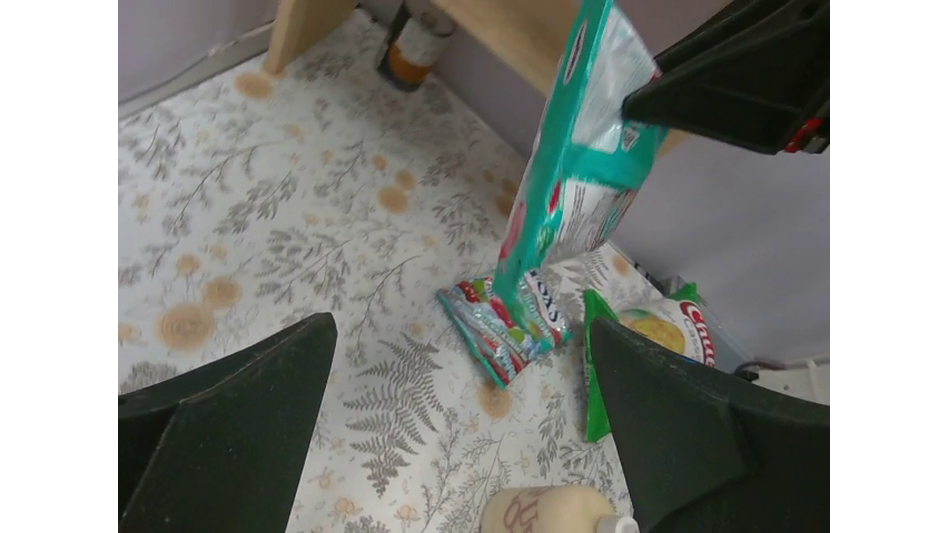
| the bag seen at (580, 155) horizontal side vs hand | right |
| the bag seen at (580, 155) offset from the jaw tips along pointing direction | 10.3 centimetres |
